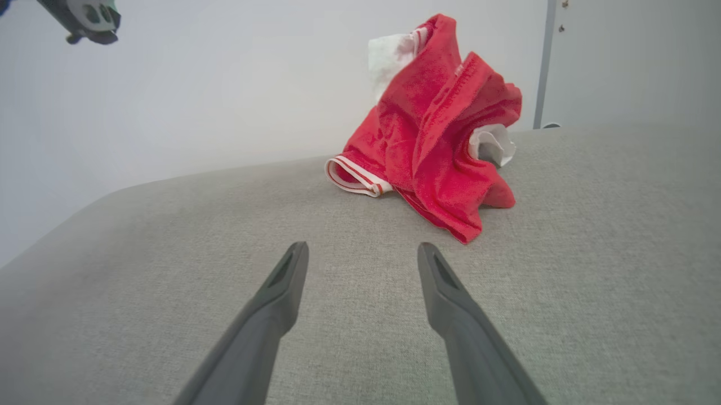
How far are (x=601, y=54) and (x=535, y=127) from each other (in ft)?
0.544

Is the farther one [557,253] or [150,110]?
[150,110]

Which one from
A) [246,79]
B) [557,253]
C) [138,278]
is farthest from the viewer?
[246,79]

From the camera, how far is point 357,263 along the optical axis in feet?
0.742

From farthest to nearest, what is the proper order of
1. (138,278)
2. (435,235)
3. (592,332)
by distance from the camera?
(138,278) → (435,235) → (592,332)

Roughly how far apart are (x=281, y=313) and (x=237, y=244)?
228mm

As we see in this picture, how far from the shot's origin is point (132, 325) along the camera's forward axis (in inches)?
9.32

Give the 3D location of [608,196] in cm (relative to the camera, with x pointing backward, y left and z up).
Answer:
(-22.7, -20.8, 2.4)

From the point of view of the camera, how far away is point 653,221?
0.196 m

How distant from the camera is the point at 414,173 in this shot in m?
0.209

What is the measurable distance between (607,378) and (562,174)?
0.638ft

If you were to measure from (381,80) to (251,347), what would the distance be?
0.238 meters

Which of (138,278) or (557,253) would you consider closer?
(557,253)

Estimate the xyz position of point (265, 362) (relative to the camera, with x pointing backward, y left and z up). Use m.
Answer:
(-0.068, 0.024, -0.034)

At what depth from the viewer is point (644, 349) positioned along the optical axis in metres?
0.137

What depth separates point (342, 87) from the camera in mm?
564

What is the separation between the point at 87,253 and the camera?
0.358 meters

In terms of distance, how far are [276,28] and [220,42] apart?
12.8 cm

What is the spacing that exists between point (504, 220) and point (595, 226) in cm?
6.3

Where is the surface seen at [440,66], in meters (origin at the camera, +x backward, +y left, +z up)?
(-0.208, -0.060, 0.120)

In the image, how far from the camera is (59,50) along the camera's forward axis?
0.616 m

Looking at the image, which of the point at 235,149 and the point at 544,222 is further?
the point at 235,149

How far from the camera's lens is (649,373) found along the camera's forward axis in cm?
12.9
